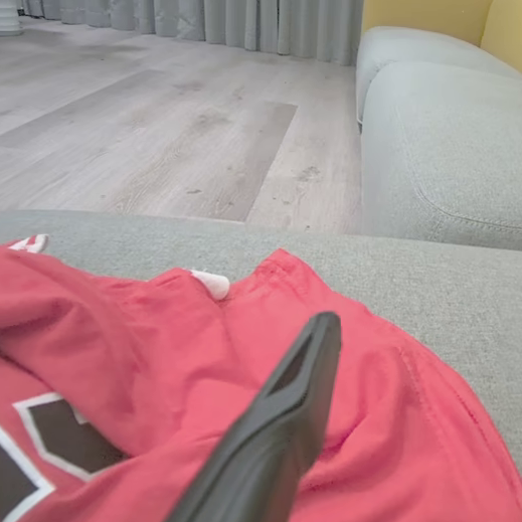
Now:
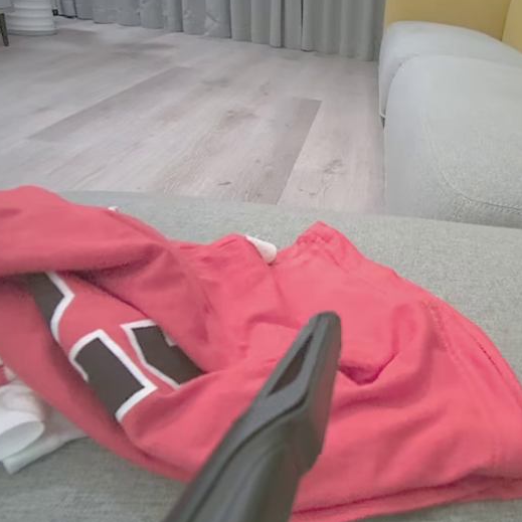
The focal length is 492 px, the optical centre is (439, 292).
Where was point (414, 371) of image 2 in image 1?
[384, 441]
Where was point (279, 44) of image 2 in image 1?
[254, 48]
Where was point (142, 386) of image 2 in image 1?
[35, 488]
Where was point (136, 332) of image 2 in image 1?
[34, 411]
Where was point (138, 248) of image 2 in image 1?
[41, 304]
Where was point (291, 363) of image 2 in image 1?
on the gripper
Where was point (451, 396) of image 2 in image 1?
[427, 471]
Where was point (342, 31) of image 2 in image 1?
[319, 35]
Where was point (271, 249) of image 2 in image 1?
[222, 283]
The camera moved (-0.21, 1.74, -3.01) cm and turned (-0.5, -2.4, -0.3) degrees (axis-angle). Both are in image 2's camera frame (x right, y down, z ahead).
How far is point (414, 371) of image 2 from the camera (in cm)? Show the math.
Match in image 1: (384, 441)
Lens distortion: small
Without the rotation = (384, 441) rotated by (0.5, 2.4, 0.3) degrees = (404, 436)
Parallax in y = 436 - 371 = 65 px
Pixels from centre = 436 - 292 = 144 px
Depth = (focal length * move down - pixels from centre * move ahead) / parallax = (492 * 1.74 - 144 * (-3.01)) / 65 = (856.08 - (-433.44)) / 65 = 1289.52 / 65 = 19.8 cm
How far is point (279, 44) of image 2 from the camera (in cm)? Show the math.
Match in image 1: (254, 48)
Lens distortion: small
Without the rotation = (254, 48) rotated by (0.5, 2.4, 0.3) degrees = (278, 45)
Parallax in x = 278 - 279 = -1 px, too small to triangulate
Estimated depth ≈ 326.2 cm
